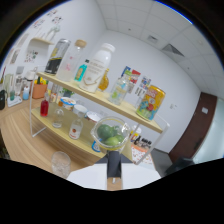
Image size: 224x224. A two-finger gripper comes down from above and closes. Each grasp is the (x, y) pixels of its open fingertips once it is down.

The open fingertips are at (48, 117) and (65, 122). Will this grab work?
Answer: No

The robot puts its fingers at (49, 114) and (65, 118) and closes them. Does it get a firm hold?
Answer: Yes

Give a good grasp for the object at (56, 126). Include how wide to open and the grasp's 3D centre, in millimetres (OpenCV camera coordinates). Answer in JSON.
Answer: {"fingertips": [[49, 114], [65, 118]], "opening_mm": 63, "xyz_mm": [-192, 14, 267]}

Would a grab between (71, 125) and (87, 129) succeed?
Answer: No

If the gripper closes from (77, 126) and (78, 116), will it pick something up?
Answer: Yes

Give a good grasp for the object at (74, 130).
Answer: [[71, 119], [85, 123]]

